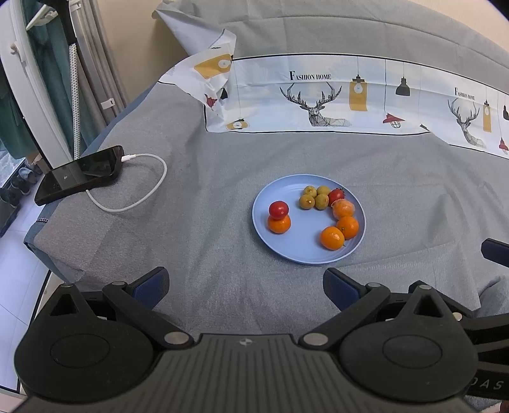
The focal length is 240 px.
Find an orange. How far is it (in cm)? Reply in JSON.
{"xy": [331, 237], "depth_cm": 34.6}
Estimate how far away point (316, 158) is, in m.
0.518
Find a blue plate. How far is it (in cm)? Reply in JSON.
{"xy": [299, 244], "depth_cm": 37.1}
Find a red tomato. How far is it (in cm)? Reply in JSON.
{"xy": [278, 210], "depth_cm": 35.6}
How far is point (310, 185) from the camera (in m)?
0.448
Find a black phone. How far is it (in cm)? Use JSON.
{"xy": [99, 168], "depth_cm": 28.0}
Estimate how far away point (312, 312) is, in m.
0.299
